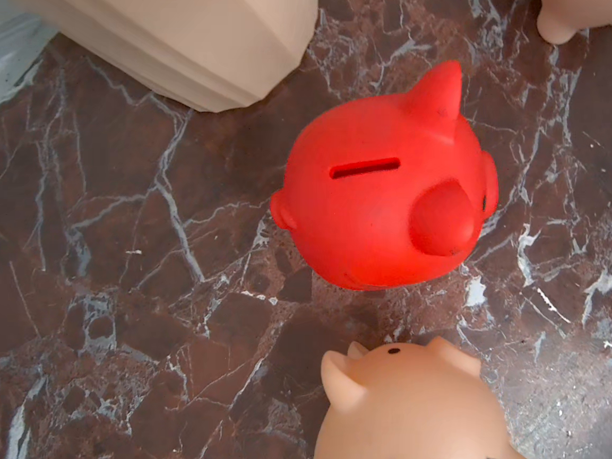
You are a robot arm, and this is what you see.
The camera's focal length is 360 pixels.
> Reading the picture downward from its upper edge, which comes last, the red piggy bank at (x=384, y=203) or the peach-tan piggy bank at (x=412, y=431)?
the peach-tan piggy bank
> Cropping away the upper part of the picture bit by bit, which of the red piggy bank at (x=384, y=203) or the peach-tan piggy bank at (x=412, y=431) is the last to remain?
the peach-tan piggy bank
